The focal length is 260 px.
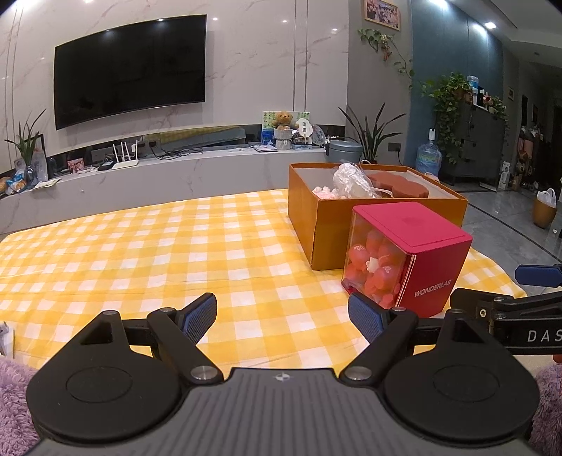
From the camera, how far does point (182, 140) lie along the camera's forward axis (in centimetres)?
179.0

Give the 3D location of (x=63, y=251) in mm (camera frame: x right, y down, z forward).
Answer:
(-457, 38, 406)

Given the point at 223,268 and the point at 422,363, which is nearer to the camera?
the point at 422,363

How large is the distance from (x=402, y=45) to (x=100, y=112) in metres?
2.652

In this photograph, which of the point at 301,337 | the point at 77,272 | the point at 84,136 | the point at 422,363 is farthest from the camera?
the point at 84,136

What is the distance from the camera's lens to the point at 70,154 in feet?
4.955

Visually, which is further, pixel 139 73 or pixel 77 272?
pixel 139 73

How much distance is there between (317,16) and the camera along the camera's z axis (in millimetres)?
1558

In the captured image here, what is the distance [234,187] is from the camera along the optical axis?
71.53 inches

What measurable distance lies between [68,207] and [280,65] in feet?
6.338

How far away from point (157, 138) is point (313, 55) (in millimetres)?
1373

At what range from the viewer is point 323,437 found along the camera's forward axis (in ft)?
0.137

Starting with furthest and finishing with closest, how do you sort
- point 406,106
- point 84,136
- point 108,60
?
point 406,106, point 84,136, point 108,60

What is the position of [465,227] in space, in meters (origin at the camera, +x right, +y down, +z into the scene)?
(1.256, -0.045, 1.473)

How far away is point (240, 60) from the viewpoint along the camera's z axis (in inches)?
63.48

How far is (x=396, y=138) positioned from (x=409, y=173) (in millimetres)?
2088

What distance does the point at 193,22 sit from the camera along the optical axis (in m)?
1.293

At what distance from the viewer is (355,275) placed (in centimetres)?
33.1

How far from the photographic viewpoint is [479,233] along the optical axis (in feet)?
4.574

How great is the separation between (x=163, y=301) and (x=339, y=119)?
84.25 inches

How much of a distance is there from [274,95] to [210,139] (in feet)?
1.941

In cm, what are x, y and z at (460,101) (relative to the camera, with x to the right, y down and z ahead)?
(183.4, -136.4, 197.4)

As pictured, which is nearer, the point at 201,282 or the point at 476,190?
the point at 201,282
